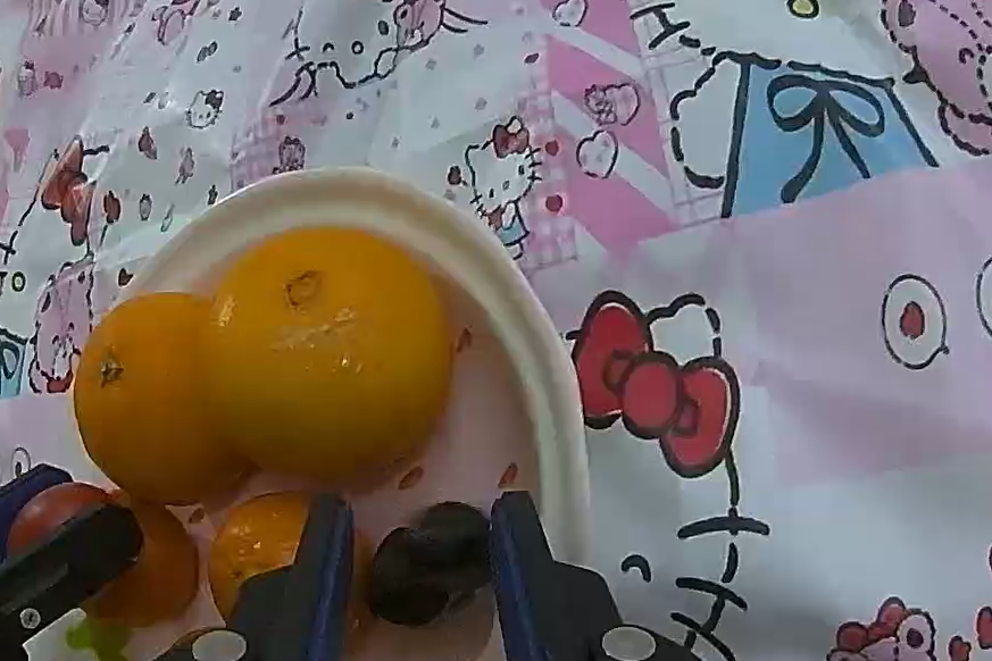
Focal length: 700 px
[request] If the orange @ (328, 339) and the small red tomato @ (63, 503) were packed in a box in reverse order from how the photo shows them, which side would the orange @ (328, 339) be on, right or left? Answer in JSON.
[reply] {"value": "left"}
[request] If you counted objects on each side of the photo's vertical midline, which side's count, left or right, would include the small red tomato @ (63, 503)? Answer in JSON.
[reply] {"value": "left"}
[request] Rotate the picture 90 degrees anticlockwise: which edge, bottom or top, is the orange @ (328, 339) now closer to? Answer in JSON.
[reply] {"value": "bottom"}
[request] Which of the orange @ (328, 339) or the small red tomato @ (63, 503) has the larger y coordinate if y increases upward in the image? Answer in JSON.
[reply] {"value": "the orange"}
